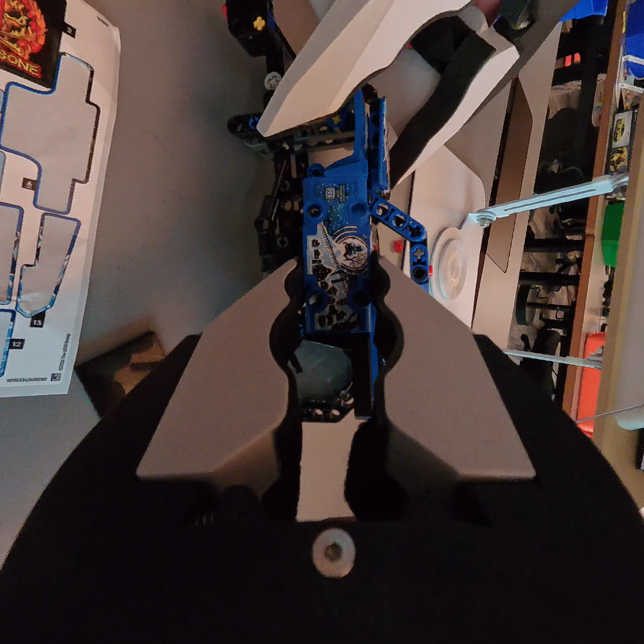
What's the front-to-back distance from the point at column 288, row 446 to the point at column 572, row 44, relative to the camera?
Around 76.4 inches.
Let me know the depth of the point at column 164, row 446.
Around 2.8 inches.
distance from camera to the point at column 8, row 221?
Around 5.1 inches.
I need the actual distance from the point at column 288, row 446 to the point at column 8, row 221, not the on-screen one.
Around 5.1 inches.
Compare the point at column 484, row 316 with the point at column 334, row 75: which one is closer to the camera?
The point at column 334, row 75.
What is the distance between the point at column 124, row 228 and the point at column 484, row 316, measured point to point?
Around 17.4 inches.
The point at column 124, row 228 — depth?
Around 6.1 inches.
